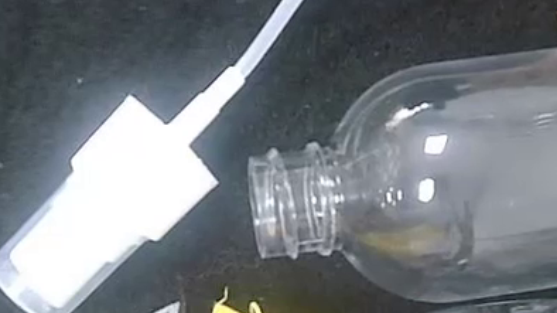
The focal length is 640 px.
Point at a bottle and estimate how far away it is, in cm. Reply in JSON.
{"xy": [532, 170], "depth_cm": 10.4}
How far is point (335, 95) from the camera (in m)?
0.144
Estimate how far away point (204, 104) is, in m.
0.123
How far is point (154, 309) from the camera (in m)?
0.140
